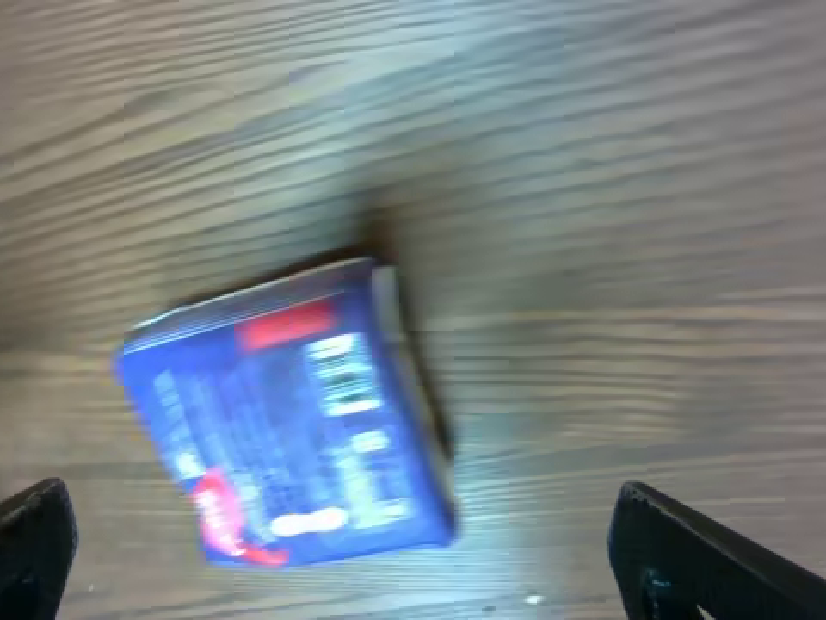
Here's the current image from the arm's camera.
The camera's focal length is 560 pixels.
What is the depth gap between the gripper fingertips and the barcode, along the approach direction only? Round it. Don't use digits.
Thirteen centimetres

